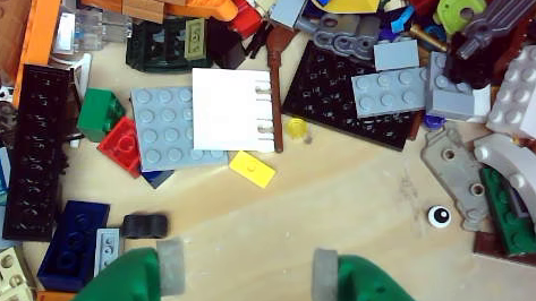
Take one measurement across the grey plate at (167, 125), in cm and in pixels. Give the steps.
True size ~ 4.1 cm
Edges: (175, 87), (183, 168)
Apparent size = sqrt((183 - 175)**2 + (168 - 87)**2) = 81 px
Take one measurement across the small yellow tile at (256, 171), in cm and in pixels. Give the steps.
True size ~ 2.2 cm
Edges: (234, 157), (270, 180)
Apparent size = sqrt((270 - 234)**2 + (180 - 157)**2) = 43 px
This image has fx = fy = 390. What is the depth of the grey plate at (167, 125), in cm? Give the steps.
Distance = focal length * true size / apparent size = 390 * 4.1 / 81 = 19.7 cm
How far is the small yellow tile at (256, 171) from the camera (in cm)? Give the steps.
Distance = focal length * true size / apparent size = 390 * 2.2 / 43 = 20.0 cm
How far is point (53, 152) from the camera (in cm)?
18.7
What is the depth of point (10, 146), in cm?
19.8
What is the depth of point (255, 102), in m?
0.197
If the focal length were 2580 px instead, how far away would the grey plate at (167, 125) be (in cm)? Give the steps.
Distance = focal length * true size / apparent size = 2580 * 4.1 / 81 = 130.6 cm
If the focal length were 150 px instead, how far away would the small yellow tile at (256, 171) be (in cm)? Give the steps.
Distance = focal length * true size / apparent size = 150 * 2.2 / 43 = 7.7 cm
